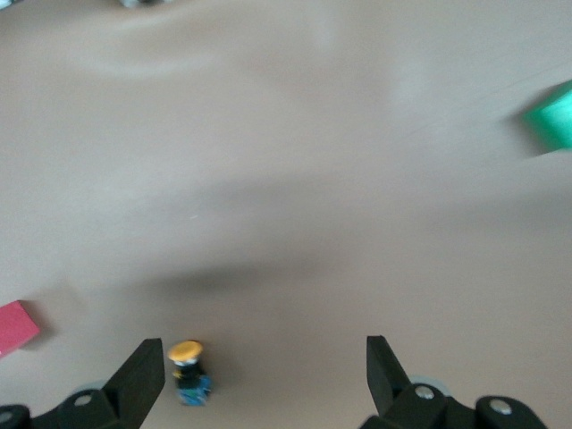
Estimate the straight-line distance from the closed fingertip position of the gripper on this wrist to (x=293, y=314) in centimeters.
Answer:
27.1

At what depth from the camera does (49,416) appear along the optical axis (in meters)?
0.104

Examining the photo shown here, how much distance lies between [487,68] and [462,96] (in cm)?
3.3

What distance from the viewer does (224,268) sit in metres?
0.434

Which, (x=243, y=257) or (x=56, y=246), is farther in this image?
(x=56, y=246)

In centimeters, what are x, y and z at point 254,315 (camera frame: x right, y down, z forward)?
(-4.3, 12.7, 43.8)

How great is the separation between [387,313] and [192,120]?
0.322 meters

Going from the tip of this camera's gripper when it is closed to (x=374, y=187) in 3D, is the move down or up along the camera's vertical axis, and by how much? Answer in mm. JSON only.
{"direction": "up", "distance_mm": 91}

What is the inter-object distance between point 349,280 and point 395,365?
0.288m

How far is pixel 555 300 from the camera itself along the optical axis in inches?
14.37

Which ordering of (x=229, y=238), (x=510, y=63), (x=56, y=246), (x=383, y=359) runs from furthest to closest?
(x=56, y=246), (x=229, y=238), (x=510, y=63), (x=383, y=359)

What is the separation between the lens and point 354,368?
42.4 cm

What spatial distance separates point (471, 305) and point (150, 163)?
16.19 inches

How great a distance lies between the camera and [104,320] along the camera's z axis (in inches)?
18.95

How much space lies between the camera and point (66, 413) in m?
0.097

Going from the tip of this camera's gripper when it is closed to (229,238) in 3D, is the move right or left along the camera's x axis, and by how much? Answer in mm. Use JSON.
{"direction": "left", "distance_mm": 61}

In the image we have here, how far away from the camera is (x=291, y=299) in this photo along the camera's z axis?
1.392 feet

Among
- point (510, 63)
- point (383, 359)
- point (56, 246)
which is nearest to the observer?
point (383, 359)

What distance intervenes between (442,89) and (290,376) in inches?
15.03

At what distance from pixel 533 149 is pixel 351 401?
35.5 centimetres

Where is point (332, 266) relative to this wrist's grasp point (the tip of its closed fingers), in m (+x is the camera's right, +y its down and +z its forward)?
(0.063, 0.000, 0.243)

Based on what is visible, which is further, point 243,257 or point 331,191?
point 243,257

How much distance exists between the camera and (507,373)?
0.389 meters

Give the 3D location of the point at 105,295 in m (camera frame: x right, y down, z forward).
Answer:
(-0.251, 0.110, 0.473)

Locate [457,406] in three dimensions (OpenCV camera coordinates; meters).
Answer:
(0.052, 0.058, 0.105)

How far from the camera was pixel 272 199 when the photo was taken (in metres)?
0.407

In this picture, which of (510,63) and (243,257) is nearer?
(510,63)
